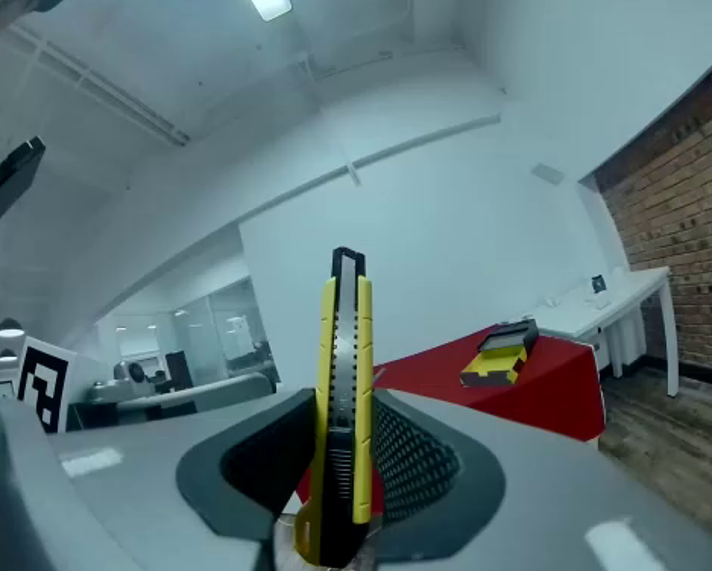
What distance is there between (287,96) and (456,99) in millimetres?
1649

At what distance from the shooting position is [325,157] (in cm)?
177.2

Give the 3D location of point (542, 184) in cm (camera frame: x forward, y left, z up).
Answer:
(139.9, -143.8, 77.1)

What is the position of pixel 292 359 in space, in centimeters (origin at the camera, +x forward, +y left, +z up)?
(175.9, 51.1, -59.4)

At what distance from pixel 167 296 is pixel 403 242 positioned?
3.27 metres

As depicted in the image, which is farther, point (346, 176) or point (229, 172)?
point (229, 172)

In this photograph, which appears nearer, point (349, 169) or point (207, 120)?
point (349, 169)

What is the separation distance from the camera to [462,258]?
1512 millimetres

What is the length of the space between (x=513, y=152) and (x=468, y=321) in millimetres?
1387

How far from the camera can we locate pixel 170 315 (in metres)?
3.01

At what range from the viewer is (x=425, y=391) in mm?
904

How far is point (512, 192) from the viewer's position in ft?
4.78

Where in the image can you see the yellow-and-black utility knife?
[342, 398]

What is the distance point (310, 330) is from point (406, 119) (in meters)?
1.89

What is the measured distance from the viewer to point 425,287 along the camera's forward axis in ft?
5.10

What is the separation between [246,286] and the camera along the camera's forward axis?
8.555 ft

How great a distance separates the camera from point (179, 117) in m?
1.76

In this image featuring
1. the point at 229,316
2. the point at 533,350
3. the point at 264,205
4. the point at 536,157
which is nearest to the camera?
the point at 533,350
